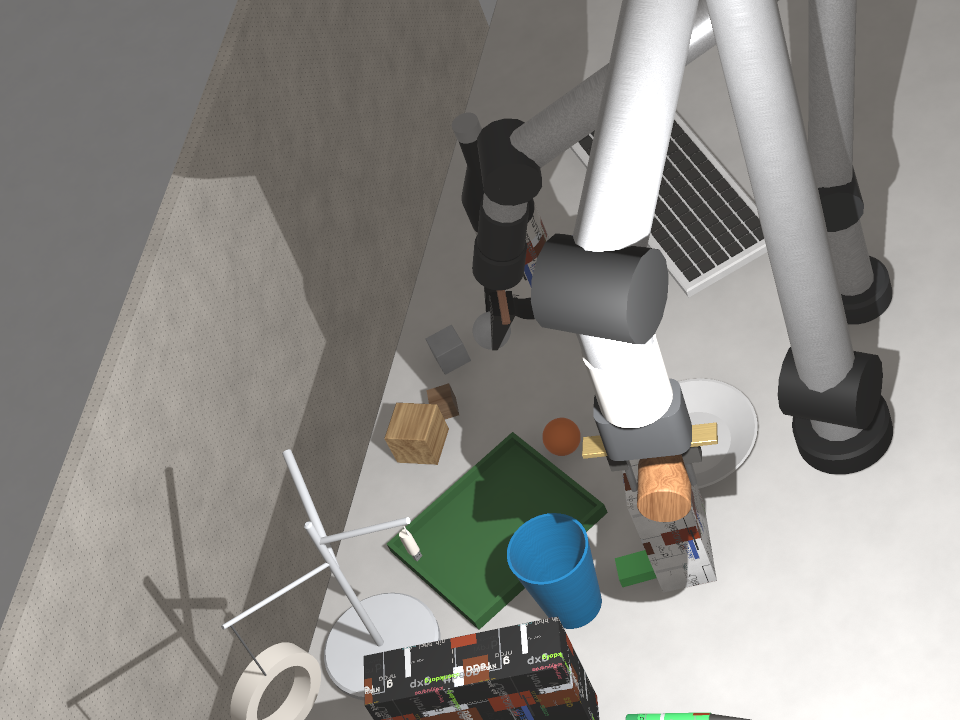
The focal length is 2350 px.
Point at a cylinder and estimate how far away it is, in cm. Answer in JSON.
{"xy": [663, 488], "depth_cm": 208.4}
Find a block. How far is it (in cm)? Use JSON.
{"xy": [634, 568], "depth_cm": 249.4}
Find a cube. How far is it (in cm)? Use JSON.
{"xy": [444, 400], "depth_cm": 269.3}
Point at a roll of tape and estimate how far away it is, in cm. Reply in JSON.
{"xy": [271, 667], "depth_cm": 240.4}
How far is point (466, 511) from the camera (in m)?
2.618
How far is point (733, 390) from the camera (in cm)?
259.2
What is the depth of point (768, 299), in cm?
268.4
